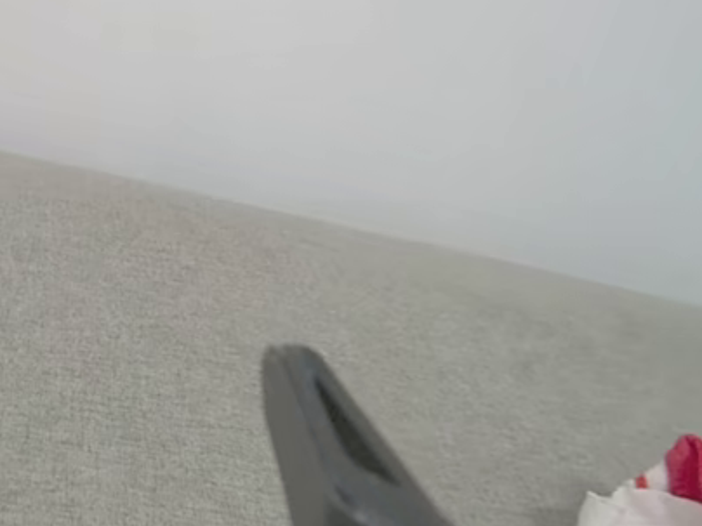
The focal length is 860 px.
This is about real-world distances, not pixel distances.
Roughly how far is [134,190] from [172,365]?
0.166 metres

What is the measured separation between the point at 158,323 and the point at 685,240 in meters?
0.617

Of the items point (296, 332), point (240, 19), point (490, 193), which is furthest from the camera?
point (490, 193)

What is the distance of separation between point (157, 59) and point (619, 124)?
1.243 feet

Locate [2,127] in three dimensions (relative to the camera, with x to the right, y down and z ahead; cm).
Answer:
(-25.4, -10.3, 59.5)

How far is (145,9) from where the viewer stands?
1.928 ft

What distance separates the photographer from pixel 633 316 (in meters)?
0.555

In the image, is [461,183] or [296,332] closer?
[296,332]

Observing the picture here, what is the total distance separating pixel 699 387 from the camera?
0.491 metres

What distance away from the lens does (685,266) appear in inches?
34.15

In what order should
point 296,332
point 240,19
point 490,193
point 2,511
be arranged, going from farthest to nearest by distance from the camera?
point 490,193 → point 240,19 → point 296,332 → point 2,511

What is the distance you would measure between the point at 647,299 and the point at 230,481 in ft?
1.217

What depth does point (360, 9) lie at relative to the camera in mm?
641

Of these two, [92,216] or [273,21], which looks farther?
[273,21]

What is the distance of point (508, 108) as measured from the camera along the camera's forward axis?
724mm

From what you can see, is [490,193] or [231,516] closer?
[231,516]

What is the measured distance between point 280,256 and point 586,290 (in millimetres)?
208

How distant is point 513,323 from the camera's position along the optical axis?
0.479 m

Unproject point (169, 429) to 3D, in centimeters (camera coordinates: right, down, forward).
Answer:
(-6.3, 6.0, 30.1)

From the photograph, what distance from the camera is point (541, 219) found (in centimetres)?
79.2

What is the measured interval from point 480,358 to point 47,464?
0.739 ft

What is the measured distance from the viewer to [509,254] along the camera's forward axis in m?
0.802

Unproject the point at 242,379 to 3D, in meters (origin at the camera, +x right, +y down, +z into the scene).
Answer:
(-0.042, 0.046, 0.342)
